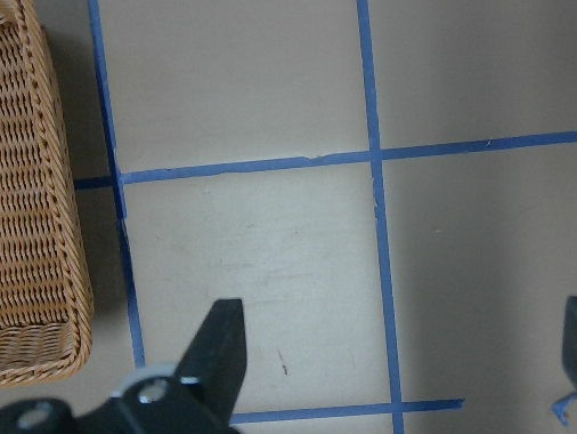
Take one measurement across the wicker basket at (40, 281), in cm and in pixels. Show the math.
Real span ≈ 28.6 cm
Edge pixels: (41, 29), (41, 380)
Span in the image = 380 - 29 = 351 px
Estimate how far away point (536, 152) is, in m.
0.470
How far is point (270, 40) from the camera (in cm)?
46.9
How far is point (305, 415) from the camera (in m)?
0.504
